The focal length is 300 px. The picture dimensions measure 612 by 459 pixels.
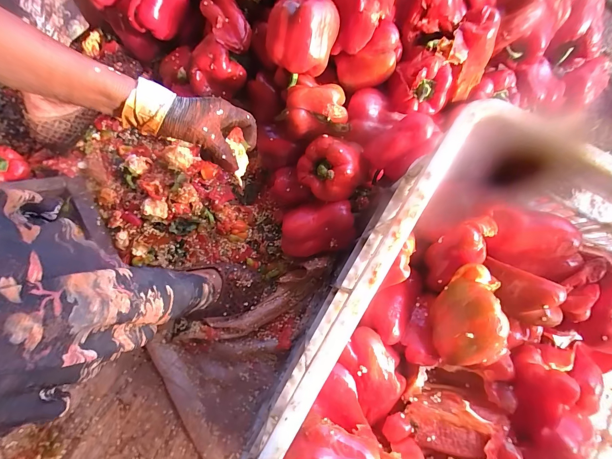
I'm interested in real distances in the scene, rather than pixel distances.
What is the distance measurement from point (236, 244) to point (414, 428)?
15.04 inches

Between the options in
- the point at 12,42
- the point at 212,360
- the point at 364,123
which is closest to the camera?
the point at 12,42

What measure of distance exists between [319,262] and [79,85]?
37.9 cm

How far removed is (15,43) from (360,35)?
0.39 m

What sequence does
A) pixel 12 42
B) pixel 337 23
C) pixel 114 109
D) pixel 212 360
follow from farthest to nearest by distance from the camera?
1. pixel 212 360
2. pixel 337 23
3. pixel 114 109
4. pixel 12 42

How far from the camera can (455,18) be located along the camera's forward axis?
0.44 meters

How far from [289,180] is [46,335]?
0.41 metres

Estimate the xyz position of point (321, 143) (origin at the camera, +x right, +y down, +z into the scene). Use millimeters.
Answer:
(23, -125, 438)

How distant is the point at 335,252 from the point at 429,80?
29.8 centimetres

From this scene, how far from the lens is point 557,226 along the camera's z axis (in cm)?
34.9

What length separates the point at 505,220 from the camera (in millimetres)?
348

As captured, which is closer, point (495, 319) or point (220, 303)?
point (495, 319)

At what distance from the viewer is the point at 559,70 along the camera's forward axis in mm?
622

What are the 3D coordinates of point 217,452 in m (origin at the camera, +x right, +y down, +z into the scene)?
(-0.144, 0.364, 0.492)

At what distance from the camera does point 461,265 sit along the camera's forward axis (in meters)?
0.34

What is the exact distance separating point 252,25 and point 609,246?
60.3 centimetres

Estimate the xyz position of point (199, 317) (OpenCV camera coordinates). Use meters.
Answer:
(-0.182, 0.150, 0.513)

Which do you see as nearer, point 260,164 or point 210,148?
point 210,148

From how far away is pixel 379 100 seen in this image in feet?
1.54

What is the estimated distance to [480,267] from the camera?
33.1 cm

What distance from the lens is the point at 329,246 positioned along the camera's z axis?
0.50 meters

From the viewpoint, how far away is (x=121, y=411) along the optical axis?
50.4 centimetres

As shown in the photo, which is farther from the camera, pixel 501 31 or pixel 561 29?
pixel 561 29
